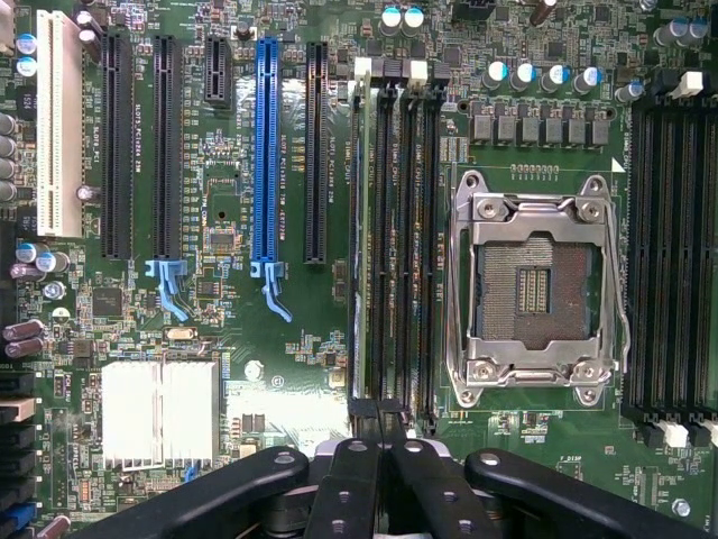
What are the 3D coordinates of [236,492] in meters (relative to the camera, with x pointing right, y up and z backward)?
(-0.024, -0.043, -0.086)

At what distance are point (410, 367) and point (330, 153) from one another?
0.325ft

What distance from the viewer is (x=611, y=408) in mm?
200

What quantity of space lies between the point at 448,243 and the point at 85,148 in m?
0.158

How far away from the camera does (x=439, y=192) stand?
0.192m

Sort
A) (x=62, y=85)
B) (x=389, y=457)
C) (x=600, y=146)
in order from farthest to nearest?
1. (x=600, y=146)
2. (x=62, y=85)
3. (x=389, y=457)

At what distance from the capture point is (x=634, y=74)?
196 millimetres

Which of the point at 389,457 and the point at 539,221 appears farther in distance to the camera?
the point at 539,221

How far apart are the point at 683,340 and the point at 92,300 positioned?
0.261m

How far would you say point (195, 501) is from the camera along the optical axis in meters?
0.082

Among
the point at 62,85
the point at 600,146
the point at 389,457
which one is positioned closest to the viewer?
the point at 389,457

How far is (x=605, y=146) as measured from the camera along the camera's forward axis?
19.7cm

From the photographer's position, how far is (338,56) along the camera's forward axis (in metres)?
0.188

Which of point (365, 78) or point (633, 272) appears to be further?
point (633, 272)

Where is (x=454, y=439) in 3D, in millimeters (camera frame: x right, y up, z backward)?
(43, -74, -197)

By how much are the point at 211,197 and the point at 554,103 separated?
0.156 metres

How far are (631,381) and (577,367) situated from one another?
0.090 ft

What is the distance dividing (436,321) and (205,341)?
3.94 inches

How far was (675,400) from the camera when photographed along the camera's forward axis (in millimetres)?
197

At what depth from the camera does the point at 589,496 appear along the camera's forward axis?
0.086 metres

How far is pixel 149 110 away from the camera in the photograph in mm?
185

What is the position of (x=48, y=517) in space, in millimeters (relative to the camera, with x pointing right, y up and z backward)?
(-132, -104, -187)

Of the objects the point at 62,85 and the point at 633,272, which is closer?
the point at 62,85
